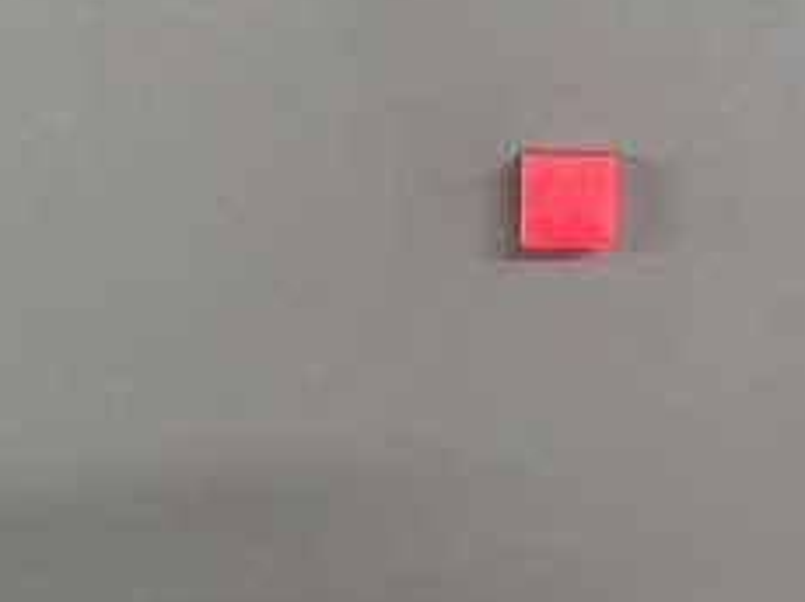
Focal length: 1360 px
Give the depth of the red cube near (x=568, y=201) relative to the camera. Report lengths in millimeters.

about 539 millimeters

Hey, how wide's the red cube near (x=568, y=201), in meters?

about 0.043 meters

